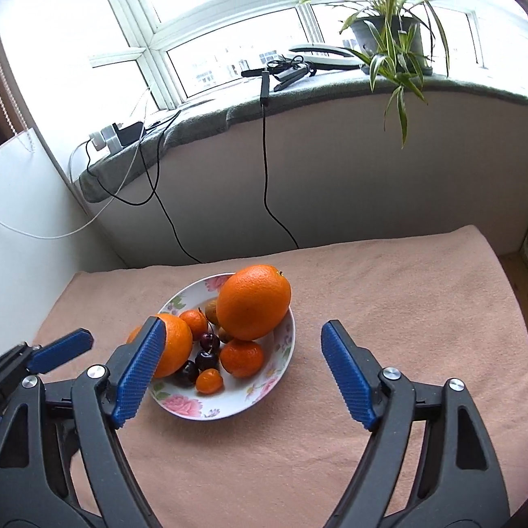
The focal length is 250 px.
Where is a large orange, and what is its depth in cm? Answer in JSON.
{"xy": [254, 299], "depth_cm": 21.1}
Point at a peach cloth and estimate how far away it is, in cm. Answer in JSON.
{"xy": [432, 305], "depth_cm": 20.7}
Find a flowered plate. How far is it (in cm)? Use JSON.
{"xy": [238, 394], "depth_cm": 20.7}
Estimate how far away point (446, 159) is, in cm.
30.4
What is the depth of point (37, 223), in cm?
43.9
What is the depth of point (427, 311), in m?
0.206
